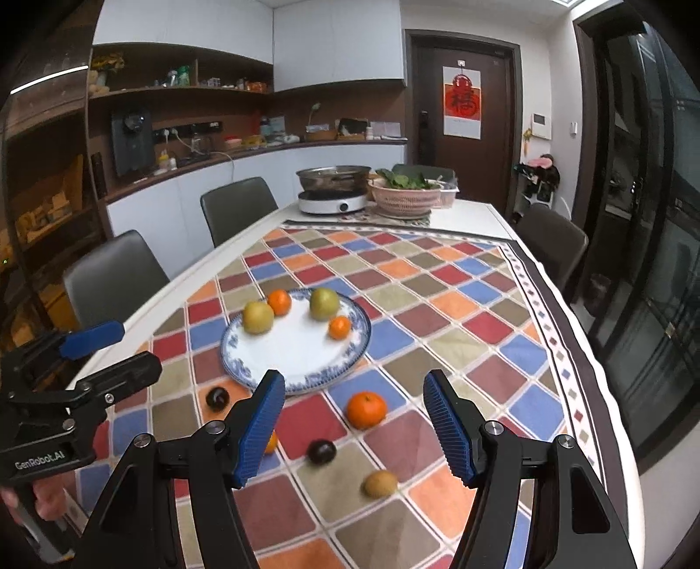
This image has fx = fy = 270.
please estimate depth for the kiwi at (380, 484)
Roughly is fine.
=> 7 in.
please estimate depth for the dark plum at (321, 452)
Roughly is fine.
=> 9 in.
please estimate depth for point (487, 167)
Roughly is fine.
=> 77 in.
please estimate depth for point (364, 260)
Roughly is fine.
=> 23 in.
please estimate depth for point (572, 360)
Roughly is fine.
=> 12 in.
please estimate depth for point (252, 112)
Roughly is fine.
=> 71 in.
